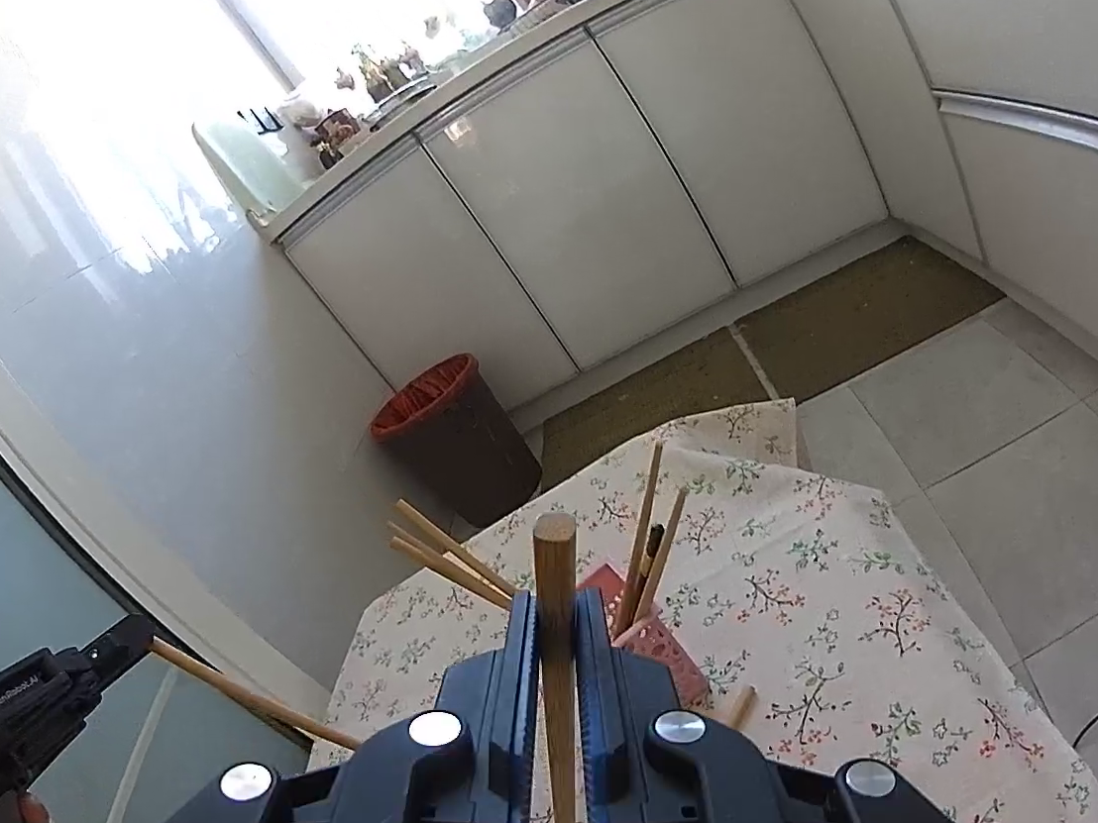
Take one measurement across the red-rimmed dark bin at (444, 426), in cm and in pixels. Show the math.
Real size: about 21.5 cm
Opposite edges: (414, 473), (507, 417)
Size in the image = sqrt((507 - 414)^2 + (473 - 417)^2) = 109 px
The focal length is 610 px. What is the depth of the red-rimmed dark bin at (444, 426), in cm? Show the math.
Depth = focal length * real size / size in the image = 610 * 21.5 / 109 = 120.3 cm
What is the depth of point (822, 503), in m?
0.467
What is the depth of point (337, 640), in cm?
88.6
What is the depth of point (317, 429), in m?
1.075
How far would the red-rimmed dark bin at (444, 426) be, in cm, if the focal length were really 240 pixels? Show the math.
Depth = focal length * real size / size in the image = 240 * 21.5 / 109 = 47.3 cm
